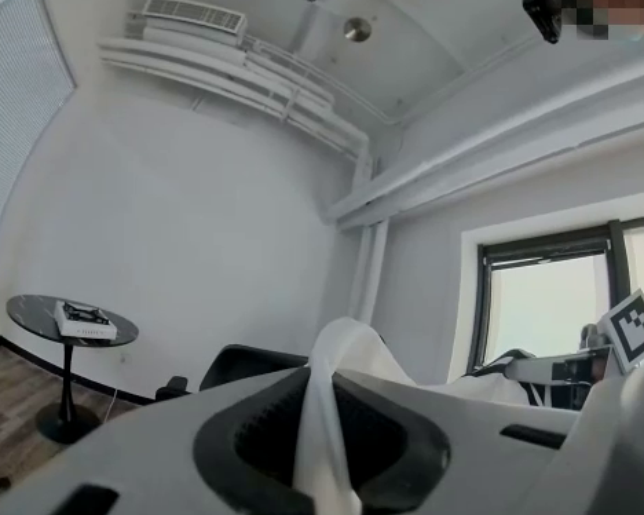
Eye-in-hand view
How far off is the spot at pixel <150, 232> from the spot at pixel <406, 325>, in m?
2.15
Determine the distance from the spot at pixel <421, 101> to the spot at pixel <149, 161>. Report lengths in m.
2.72
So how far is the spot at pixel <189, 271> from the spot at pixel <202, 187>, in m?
0.75
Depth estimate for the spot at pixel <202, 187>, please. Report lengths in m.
1.63
